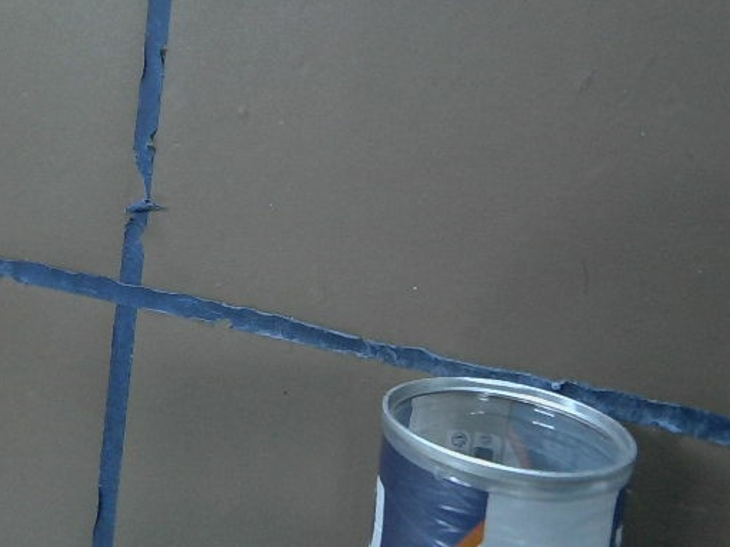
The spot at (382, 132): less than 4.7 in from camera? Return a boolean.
false

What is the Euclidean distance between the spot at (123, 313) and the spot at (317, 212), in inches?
3.8 in

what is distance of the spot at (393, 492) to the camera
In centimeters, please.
19.0 cm

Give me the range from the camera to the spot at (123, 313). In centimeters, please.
27.7 cm

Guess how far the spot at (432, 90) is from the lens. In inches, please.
9.3 in

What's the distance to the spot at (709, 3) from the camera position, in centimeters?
20.9 cm

